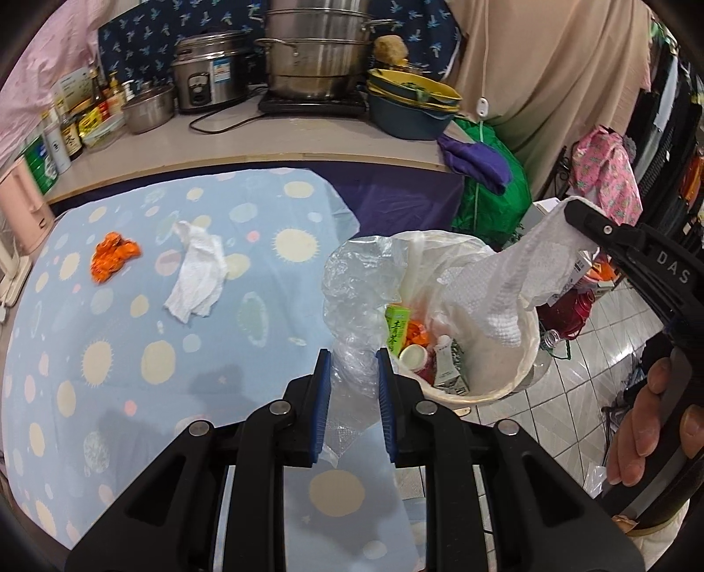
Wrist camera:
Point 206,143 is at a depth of 0.476 m.
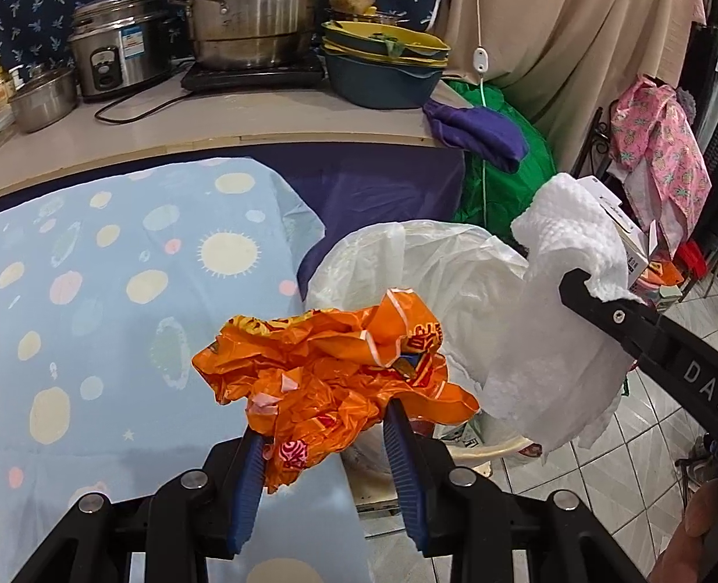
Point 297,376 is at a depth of 0.099 m.
